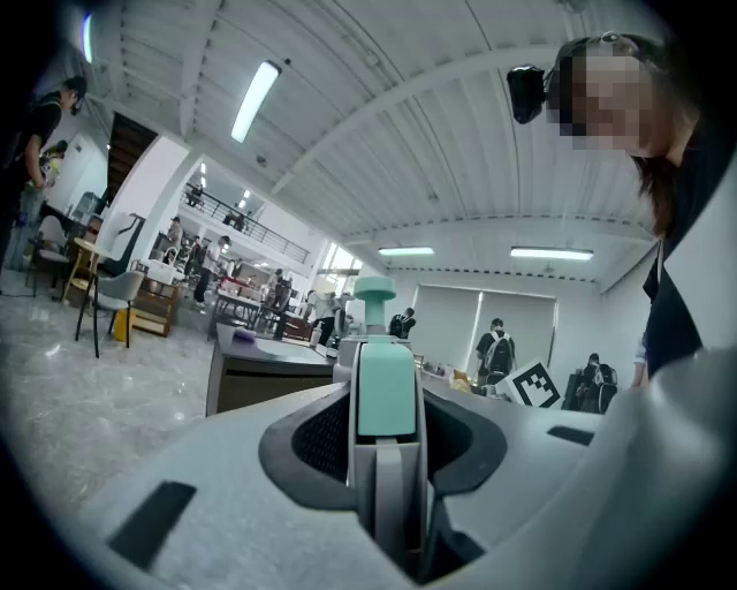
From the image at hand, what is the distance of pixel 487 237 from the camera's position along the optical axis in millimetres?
2611

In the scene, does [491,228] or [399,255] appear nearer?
[491,228]

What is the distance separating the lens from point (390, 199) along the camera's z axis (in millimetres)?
2557

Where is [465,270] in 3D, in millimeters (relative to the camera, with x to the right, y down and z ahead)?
(2306, -644, 4106)

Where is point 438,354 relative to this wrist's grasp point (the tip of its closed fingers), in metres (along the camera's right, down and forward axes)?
(1.635, 1.475, 4.142)

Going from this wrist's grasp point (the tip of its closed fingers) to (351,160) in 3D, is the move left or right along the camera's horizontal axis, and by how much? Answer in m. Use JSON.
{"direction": "left", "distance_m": 0.314}

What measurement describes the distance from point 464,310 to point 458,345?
0.885 metres

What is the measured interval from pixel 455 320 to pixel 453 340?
504 millimetres

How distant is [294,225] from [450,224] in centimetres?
714.5

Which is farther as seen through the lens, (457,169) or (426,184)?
(426,184)

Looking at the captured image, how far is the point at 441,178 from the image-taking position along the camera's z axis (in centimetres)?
184.2

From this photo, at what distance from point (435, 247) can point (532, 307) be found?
2.654 m

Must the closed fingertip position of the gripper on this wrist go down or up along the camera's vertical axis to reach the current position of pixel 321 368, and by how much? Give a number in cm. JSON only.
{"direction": "down", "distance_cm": 36.2}

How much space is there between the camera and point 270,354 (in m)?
0.774

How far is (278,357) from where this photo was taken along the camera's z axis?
770mm

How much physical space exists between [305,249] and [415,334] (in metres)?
5.960

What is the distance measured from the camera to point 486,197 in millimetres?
1864

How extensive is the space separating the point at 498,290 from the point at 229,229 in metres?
9.443

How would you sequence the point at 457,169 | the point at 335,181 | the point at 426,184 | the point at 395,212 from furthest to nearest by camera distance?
the point at 395,212 > the point at 335,181 > the point at 426,184 > the point at 457,169

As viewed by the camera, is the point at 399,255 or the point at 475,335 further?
the point at 399,255

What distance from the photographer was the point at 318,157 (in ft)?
6.568

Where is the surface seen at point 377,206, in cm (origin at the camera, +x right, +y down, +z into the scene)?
(4.0, -153.5, 281.6)

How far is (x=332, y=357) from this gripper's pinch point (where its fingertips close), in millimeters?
1160

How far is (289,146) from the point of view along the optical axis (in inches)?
72.74

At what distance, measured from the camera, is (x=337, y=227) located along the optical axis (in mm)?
3964

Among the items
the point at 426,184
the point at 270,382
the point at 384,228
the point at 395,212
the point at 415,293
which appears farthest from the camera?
the point at 415,293

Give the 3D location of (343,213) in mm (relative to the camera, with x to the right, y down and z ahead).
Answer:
(-632, -1667, 3322)
